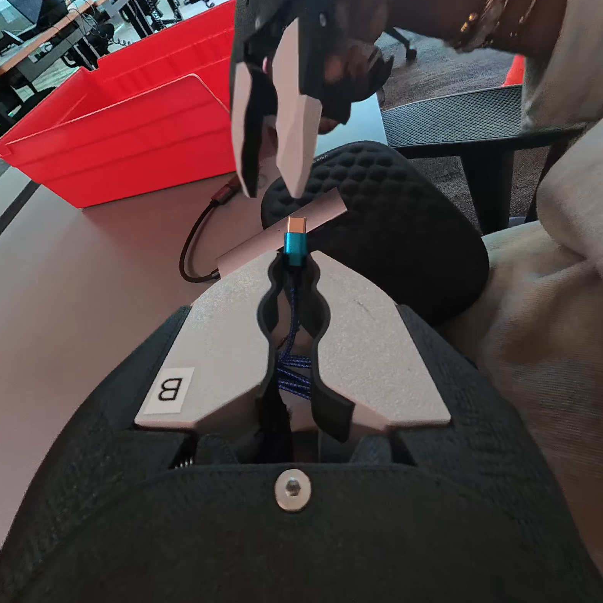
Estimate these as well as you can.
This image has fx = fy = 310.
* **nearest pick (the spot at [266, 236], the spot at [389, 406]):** The spot at [389, 406].
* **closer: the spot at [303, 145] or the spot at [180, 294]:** The spot at [303, 145].
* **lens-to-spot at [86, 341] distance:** 26.8 centimeters.
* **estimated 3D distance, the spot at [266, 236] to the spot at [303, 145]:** 6.9 centimeters.
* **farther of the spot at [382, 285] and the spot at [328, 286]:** The spot at [382, 285].
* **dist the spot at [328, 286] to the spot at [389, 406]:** 4.8 centimeters.
